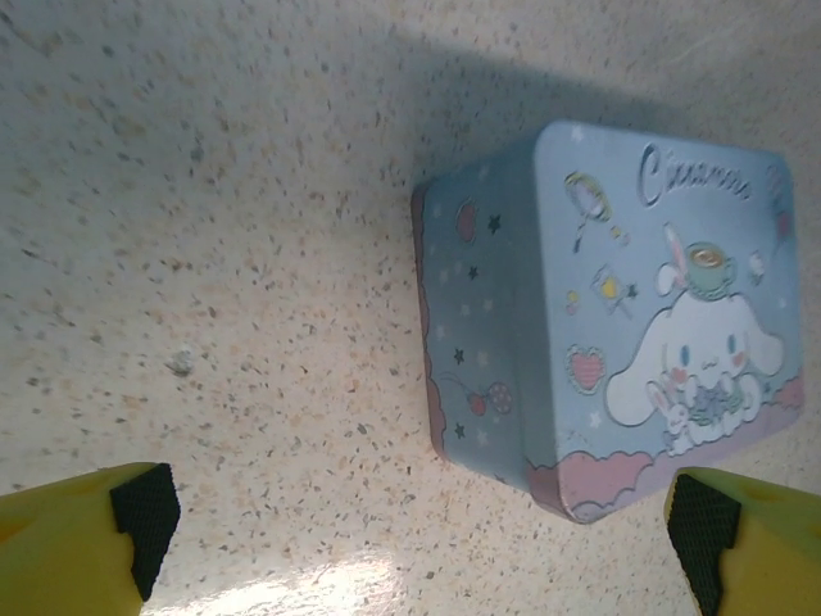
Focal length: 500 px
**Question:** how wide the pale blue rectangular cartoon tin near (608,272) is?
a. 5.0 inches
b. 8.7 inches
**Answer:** a.

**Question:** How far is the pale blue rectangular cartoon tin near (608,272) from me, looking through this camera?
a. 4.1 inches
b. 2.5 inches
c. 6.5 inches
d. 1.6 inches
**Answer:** c.

